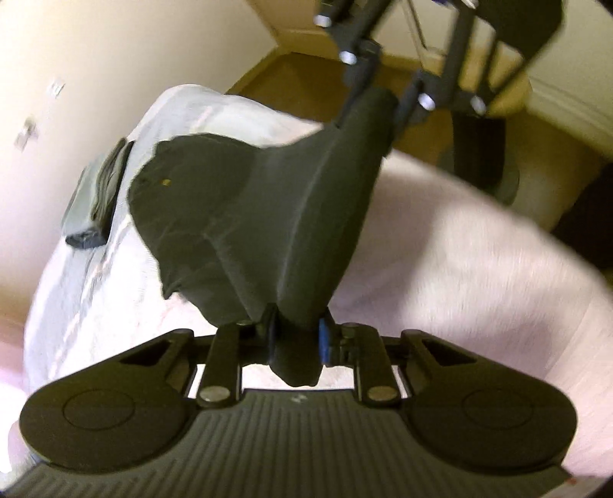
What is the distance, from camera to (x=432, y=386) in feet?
0.209

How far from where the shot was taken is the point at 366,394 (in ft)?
0.212

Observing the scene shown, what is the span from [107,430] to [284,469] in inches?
1.58

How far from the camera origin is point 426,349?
0.082 m

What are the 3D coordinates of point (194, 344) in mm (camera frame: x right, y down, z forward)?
(-38, 31, 90)

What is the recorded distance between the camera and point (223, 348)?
0.280ft

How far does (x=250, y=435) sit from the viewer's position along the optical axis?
0.051 meters

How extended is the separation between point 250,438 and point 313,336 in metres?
0.076

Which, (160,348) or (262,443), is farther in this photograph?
(160,348)

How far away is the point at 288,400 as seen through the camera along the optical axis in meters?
0.064

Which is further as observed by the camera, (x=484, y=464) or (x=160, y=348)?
(x=160, y=348)

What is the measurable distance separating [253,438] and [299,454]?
0.41 inches

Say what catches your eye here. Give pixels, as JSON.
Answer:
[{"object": "pants", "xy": [245, 225]}, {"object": "bed", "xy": [440, 244]}, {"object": "small brass button", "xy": [165, 182]}]

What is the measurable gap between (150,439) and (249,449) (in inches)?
0.85

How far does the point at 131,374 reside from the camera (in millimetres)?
64

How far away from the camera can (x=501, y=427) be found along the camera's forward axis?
0.144ft

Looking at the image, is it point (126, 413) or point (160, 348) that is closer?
point (126, 413)

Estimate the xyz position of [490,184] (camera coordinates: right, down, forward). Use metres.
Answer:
(0.663, -0.252, 0.840)
